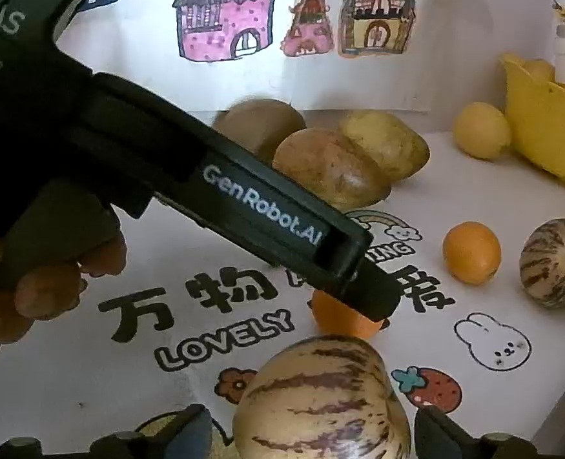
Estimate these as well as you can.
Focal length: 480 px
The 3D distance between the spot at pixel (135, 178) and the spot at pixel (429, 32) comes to 0.399 metres.
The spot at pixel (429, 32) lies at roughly 0.424 metres from the camera.
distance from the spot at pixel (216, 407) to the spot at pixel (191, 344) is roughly 0.035 metres
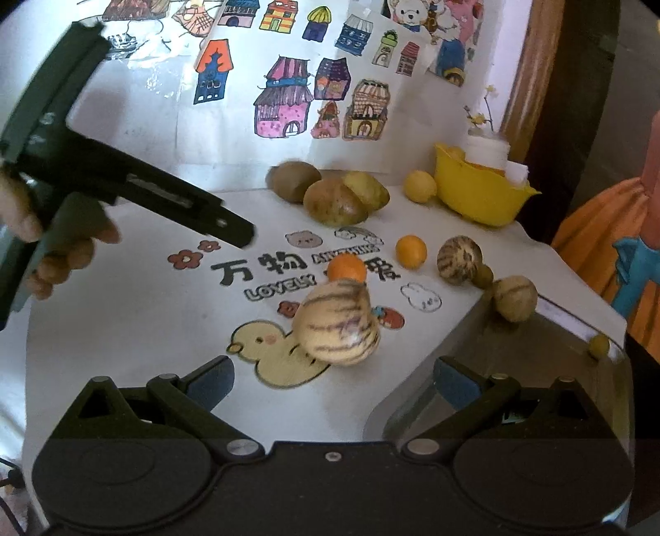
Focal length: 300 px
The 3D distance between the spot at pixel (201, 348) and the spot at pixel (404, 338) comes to 0.147 metres.
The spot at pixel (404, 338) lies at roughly 0.231 metres from the camera.
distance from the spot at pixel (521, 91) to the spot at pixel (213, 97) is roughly 0.573 metres
